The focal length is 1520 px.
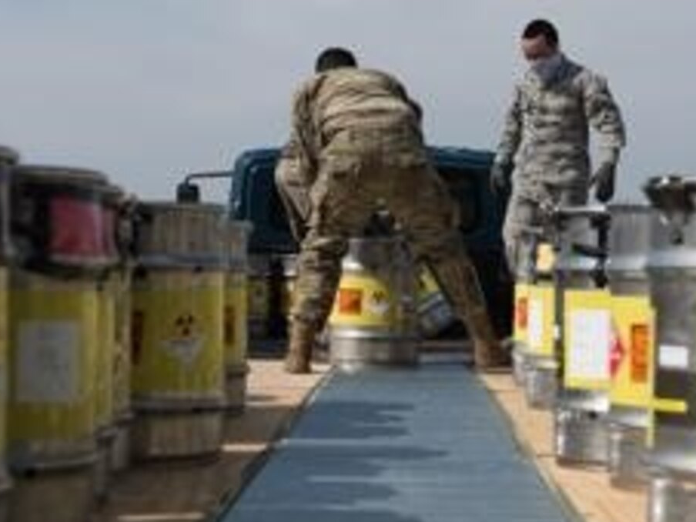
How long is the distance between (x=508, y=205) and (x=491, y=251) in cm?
182

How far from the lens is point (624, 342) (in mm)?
4340

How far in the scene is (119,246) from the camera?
437 cm

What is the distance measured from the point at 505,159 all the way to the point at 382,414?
14.0 ft

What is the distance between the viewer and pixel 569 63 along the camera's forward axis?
32.7ft

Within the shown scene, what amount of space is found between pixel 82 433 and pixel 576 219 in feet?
7.28

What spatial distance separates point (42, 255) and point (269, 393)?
13.8 ft

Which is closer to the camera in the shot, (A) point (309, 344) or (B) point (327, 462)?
(B) point (327, 462)

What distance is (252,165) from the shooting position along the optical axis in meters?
13.1

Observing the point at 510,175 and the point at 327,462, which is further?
the point at 510,175

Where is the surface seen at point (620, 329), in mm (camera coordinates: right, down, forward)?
(780, 198, 4340)

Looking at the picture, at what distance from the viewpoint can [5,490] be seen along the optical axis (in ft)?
9.99

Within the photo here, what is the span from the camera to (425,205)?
9237mm

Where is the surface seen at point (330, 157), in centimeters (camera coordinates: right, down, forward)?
(-10, -61, 895)

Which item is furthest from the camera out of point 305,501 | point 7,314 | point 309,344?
point 309,344

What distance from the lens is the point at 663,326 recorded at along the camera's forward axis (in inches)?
142

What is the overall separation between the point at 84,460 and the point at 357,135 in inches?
218

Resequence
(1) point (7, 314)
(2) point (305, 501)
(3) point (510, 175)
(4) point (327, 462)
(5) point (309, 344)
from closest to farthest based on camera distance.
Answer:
(1) point (7, 314) → (2) point (305, 501) → (4) point (327, 462) → (5) point (309, 344) → (3) point (510, 175)

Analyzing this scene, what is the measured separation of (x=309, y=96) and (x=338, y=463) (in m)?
4.86

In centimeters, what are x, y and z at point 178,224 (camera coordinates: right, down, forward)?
(-54, -12, 485)

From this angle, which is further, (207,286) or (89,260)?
(207,286)

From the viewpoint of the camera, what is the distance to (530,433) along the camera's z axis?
5.79m

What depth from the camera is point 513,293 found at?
1217cm
